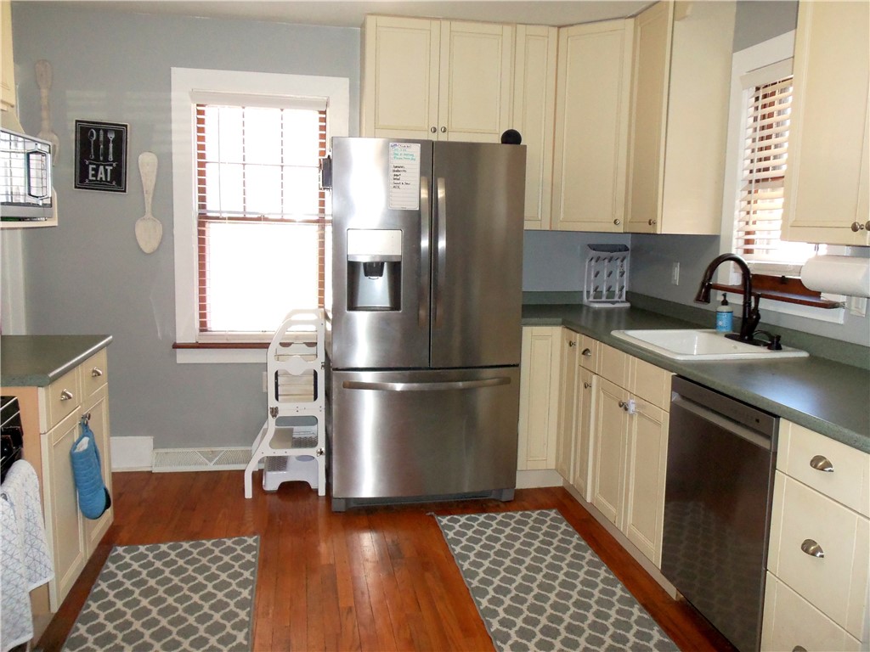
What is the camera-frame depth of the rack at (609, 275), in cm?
418.5
